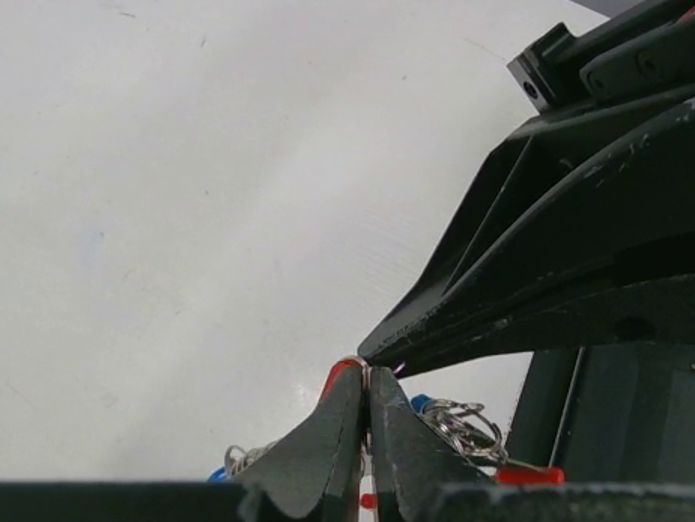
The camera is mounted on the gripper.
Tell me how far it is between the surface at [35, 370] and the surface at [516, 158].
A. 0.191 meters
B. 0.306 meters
B.
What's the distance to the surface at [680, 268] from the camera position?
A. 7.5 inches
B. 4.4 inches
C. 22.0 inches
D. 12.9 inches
B.
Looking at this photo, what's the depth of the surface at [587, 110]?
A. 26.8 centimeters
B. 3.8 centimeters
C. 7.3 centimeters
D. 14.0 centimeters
D.
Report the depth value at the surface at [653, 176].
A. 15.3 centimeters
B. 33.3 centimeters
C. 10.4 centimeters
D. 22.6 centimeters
C.
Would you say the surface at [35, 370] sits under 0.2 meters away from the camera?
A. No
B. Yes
A.
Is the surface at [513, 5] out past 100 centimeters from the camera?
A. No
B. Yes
A.
